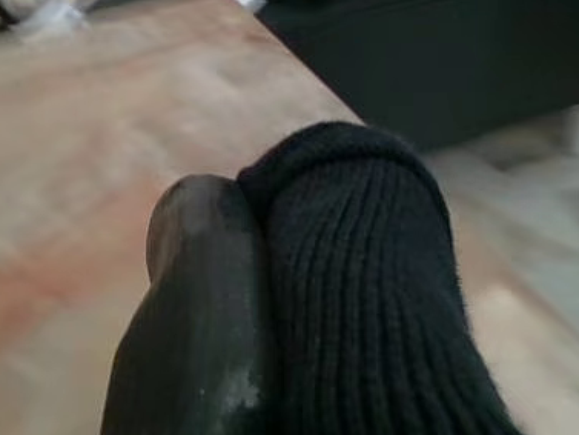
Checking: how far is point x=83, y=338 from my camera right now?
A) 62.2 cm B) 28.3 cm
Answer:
B) 28.3 cm
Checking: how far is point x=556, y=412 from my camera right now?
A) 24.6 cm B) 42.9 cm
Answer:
A) 24.6 cm
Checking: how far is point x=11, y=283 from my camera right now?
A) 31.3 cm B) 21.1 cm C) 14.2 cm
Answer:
A) 31.3 cm
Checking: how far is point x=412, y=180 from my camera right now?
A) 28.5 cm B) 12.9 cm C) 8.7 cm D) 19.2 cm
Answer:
C) 8.7 cm
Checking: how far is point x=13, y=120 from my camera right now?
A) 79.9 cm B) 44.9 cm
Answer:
B) 44.9 cm
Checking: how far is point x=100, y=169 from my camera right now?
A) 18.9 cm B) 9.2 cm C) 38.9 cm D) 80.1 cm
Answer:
C) 38.9 cm
